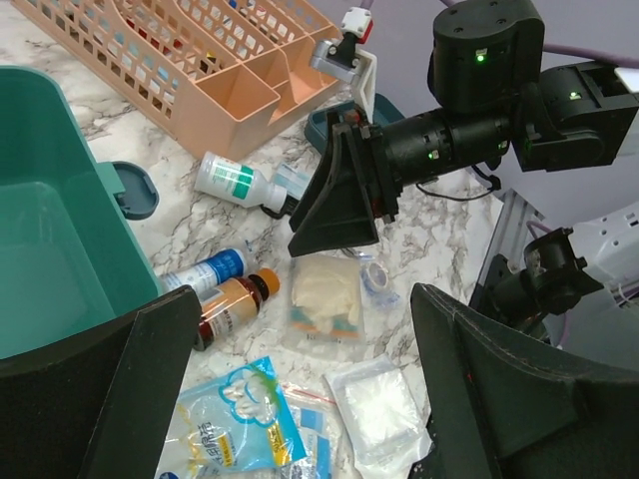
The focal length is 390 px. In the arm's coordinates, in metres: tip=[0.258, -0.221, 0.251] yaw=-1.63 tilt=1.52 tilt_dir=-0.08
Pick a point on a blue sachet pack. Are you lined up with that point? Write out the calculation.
Blue sachet pack: at (232, 423)
Spot straight below the gripper: (195, 417)
Offset right in the image ~ 0.029 m
Offset up in the image ~ -0.002 m
Image right, in the arm's axes = (cos(yaw), sin(yaw)) = (cos(-1.63), sin(-1.63)) = (-0.059, -0.998)
Image up, in the arm's axes = (-sin(yaw), cos(yaw)) = (0.998, -0.059)
Move = offset right * image right + offset up * image up = 0.029 * (-0.059, -0.998) + (-0.002) * (0.998, -0.059) = (-0.004, -0.029) m
Goal = tip + move = (0.258, -0.221) + (-0.004, -0.029) = (0.254, -0.250) m
Distance to move = sqrt((-0.004)**2 + (-0.029)**2) = 0.029 m
Lined up (within 0.02 m)? 0.029 >= 0.02, so no
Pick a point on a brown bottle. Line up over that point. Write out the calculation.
Brown bottle: at (238, 298)
Spot straight below the gripper: (195, 417)
Offset right in the image ~ 0.015 m
Offset up in the image ~ 0.097 m
Image right, in the arm's axes = (cos(yaw), sin(yaw)) = (cos(-1.63), sin(-1.63)) = (-0.059, -0.998)
Image up, in the arm's axes = (-sin(yaw), cos(yaw)) = (0.998, -0.059)
Move = offset right * image right + offset up * image up = 0.015 * (-0.059, -0.998) + 0.097 * (0.998, -0.059) = (0.096, -0.021) m
Goal = tip + move = (0.258, -0.221) + (0.096, -0.021) = (0.354, -0.242) m
Distance to move = sqrt(0.096**2 + (-0.021)**2) = 0.098 m
Lined up already (within 0.02 m)? 0.098 >= 0.02, so no
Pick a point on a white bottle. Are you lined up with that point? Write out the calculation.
White bottle: at (223, 179)
Spot straight below the gripper: (195, 417)
Offset right in the image ~ -0.019 m (as if seen from straight overhead; perspective puts the point's pixel right of the landing spot)
Offset up in the image ~ 0.233 m
Image right, in the arm's axes = (cos(yaw), sin(yaw)) = (cos(-1.63), sin(-1.63)) = (-0.059, -0.998)
Image up, in the arm's axes = (-sin(yaw), cos(yaw)) = (0.998, -0.059)
Move = offset right * image right + offset up * image up = -0.019 * (-0.059, -0.998) + 0.233 * (0.998, -0.059) = (0.234, 0.005) m
Goal = tip + move = (0.258, -0.221) + (0.234, 0.005) = (0.492, -0.216) m
Distance to move = sqrt(0.234**2 + 0.005**2) = 0.234 m
Lined up (within 0.02 m)? 0.234 >= 0.02, so no
